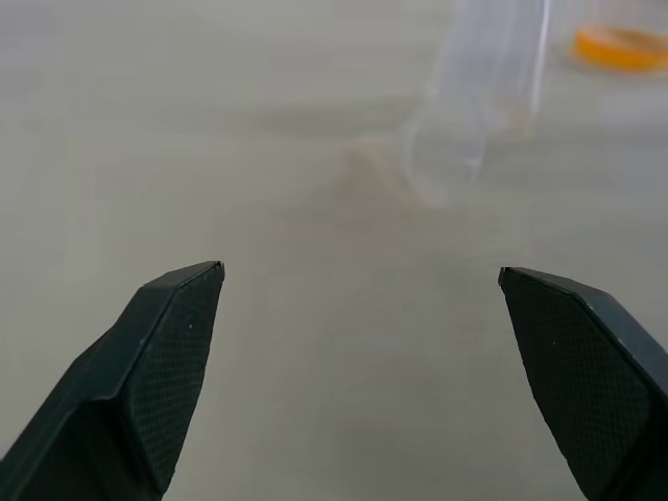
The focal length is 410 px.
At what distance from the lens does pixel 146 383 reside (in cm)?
6.1

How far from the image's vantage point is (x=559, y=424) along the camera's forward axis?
0.245ft

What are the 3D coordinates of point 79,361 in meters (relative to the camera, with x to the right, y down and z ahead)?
(-0.038, 0.016, 0.061)

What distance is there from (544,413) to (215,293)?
2.90 inches

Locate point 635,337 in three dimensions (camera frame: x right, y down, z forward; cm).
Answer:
(4.8, 1.4, 6.4)

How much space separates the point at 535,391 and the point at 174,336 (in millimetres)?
72

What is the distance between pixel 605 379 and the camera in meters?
0.064

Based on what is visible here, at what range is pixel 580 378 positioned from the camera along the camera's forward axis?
2.73 inches

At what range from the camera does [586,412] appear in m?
0.068

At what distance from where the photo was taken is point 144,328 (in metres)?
0.065

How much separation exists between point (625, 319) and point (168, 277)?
84mm

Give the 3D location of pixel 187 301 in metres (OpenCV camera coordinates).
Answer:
(-0.028, 0.009, 0.077)

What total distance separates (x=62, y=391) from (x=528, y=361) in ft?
0.281

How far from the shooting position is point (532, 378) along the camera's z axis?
0.282ft

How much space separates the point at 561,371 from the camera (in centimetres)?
7.5

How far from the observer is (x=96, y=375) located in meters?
0.058

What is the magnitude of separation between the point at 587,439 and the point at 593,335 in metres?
0.017
